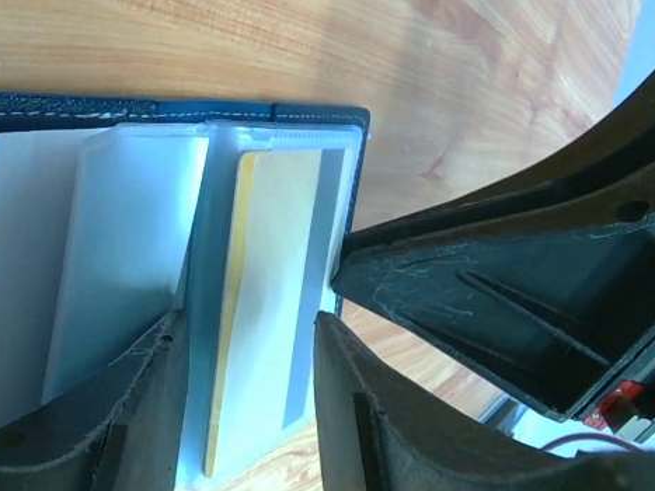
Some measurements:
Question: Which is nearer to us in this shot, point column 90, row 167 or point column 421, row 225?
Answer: point column 90, row 167

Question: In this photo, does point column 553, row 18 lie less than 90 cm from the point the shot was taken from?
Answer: yes

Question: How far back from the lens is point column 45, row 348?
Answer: around 10.9 cm

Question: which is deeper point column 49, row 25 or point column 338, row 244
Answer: point column 338, row 244

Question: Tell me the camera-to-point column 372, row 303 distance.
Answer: around 18.6 cm

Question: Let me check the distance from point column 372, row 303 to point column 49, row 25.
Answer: around 11.9 cm

